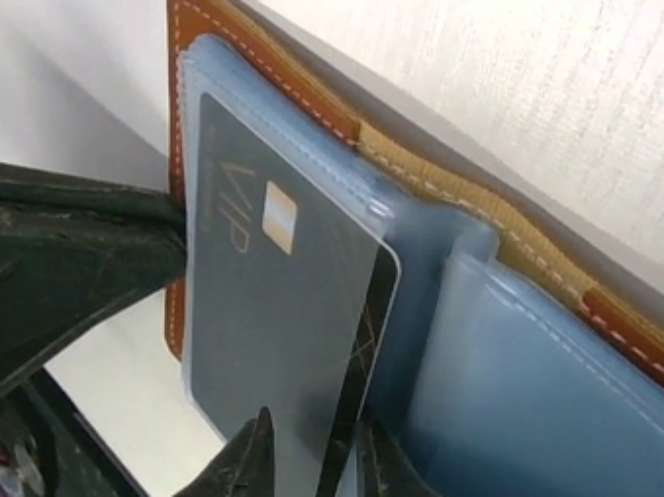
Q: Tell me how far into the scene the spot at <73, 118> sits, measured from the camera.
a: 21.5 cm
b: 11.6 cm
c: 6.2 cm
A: a: 21.5 cm
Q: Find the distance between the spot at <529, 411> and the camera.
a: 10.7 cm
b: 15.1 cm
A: a: 10.7 cm
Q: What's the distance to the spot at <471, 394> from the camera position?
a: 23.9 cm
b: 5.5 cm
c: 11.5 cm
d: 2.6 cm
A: c: 11.5 cm
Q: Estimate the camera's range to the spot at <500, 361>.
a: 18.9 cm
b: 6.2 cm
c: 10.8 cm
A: c: 10.8 cm
